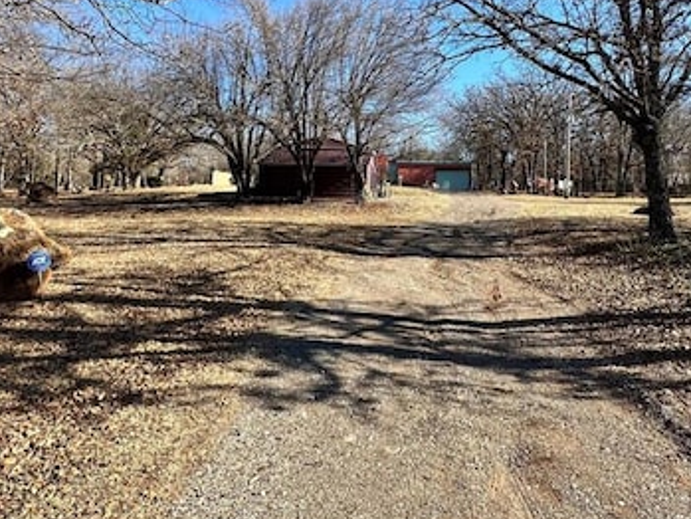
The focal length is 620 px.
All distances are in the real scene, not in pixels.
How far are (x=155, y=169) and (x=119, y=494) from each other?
52.2 meters

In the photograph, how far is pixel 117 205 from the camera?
85.1ft

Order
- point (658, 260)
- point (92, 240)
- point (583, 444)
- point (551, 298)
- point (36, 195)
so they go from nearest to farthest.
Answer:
point (583, 444) → point (551, 298) → point (658, 260) → point (92, 240) → point (36, 195)

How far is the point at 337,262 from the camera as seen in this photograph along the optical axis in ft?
34.7

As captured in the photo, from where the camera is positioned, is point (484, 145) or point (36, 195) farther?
point (484, 145)

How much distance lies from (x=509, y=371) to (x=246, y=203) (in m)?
21.4

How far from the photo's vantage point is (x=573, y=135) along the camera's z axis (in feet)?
152

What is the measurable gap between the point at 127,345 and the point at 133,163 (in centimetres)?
3501

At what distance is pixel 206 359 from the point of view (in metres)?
5.66

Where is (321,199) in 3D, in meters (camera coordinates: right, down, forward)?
(-0.96, -2.66, 26.70)

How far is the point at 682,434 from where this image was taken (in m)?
4.01

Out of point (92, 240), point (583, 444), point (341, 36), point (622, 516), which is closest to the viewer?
point (622, 516)

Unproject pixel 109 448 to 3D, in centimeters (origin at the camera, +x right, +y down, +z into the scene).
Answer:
(-143, 114, 410)

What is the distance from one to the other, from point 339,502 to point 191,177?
216 ft

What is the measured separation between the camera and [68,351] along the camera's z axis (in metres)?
5.77

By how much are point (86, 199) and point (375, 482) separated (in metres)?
29.6

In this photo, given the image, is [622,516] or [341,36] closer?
[622,516]

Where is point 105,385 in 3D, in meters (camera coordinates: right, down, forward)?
(-1.81, 0.93, 5.06)

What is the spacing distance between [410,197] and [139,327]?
26.8m

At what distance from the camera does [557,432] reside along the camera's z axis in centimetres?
413

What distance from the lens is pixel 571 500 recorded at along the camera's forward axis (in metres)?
3.36

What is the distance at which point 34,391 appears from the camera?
4.93 m

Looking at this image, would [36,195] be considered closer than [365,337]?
No
